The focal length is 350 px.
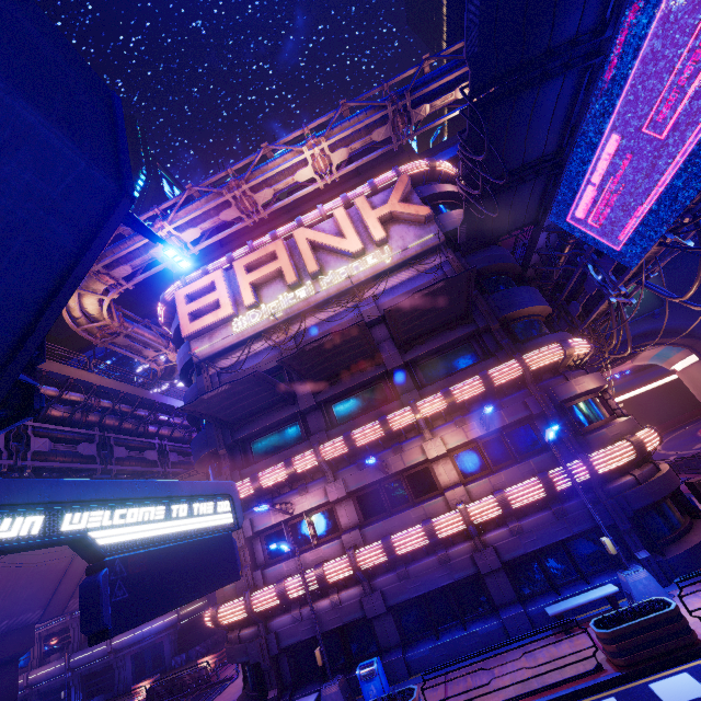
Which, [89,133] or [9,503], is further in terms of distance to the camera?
[89,133]

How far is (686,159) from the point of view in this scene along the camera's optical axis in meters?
10.8

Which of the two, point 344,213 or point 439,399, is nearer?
point 439,399

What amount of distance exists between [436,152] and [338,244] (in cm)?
5664

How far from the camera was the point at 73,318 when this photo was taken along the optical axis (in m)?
23.9

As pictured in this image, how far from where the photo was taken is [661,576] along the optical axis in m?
12.4

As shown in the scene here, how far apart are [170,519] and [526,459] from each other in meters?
14.5

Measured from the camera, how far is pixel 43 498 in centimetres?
362

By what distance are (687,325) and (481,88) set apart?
3889cm

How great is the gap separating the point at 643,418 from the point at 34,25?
86.4 meters

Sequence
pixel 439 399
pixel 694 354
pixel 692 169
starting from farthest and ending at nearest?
1. pixel 694 354
2. pixel 439 399
3. pixel 692 169

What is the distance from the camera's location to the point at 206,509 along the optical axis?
593cm

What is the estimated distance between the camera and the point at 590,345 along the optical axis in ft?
55.8

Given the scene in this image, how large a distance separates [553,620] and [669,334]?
3721 cm

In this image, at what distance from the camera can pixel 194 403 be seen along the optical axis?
15.4 metres

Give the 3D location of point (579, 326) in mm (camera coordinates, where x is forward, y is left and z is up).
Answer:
(21312, -13953, 1432)

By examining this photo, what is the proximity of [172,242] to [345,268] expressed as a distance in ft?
36.3

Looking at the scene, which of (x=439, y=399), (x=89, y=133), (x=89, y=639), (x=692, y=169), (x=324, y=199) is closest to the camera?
(x=89, y=639)

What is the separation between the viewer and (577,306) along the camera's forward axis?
20703 mm

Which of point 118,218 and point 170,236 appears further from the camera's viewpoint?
point 170,236

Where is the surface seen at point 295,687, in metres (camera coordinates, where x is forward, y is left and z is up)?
(14.77, 2.33, -14.19)

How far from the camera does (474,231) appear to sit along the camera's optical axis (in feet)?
56.6

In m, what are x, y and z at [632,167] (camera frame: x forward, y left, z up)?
(12.26, -9.86, 6.42)
